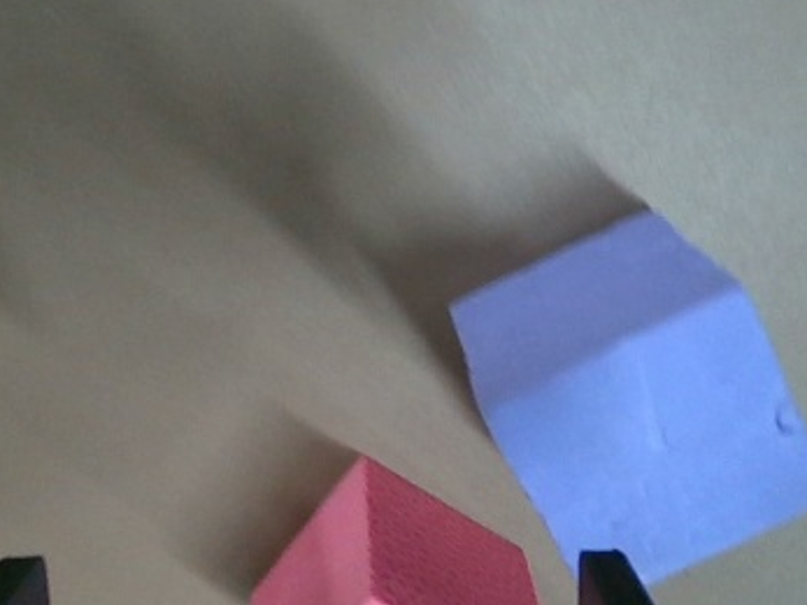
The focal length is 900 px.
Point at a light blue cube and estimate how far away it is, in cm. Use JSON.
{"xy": [631, 389], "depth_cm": 18.7}
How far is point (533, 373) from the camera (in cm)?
19.1
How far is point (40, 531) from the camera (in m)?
0.261
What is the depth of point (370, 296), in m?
0.241
